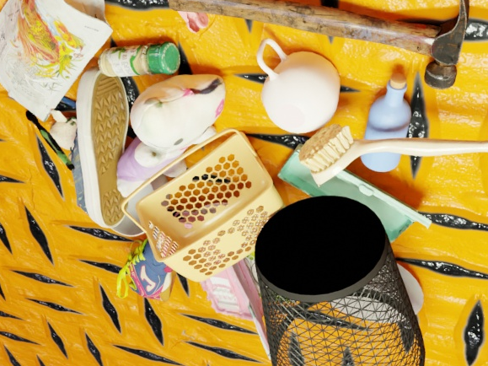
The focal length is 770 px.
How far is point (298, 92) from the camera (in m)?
0.87
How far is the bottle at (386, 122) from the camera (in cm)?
90.6
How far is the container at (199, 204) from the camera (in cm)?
102.9
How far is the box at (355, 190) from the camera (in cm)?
101.2
